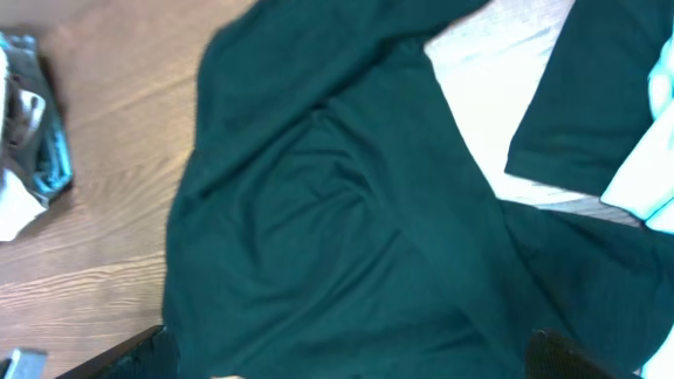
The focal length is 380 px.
**Question:** From the fingertips, how would one move along the gripper's axes to arrive at the dark cloth at <585, 123>? No need to be exact.
**Answer:** Right: 19 centimeters, up: 1 centimeter, forward: 24 centimeters.

**Question:** Test item: indicate whether the dark garment at <362, 276> is located left or right of the gripper.
**Answer:** Right.

**Question:** Would the dark garment at <362, 276> remain out ahead of the end effector after it moves 60 centimeters forward? (yes/no)
**Answer:** No.

